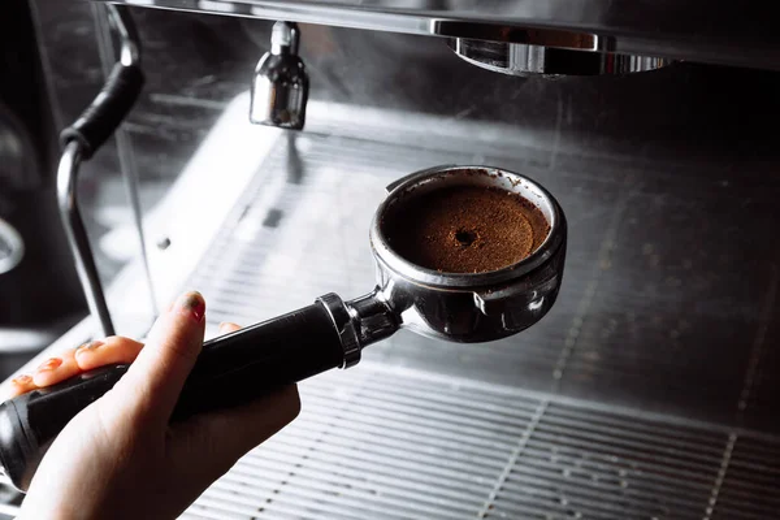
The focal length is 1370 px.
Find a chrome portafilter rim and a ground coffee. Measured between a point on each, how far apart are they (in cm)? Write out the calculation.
Chrome portafilter rim: pixel (466, 178), depth ~ 50.7 cm
Ground coffee: pixel (466, 229), depth ~ 48.8 cm
Offset across the image ~ 1.9 cm
Depth offset = 50.7 - 48.8 = 1.9 cm
Straight-line distance = sqrt(offset across the image**2 + depth offset**2) = sqrt(1.9**2 + 1.9**2) = 2.7 cm
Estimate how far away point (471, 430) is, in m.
0.608
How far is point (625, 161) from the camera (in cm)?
56.7
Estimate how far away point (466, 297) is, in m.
0.457
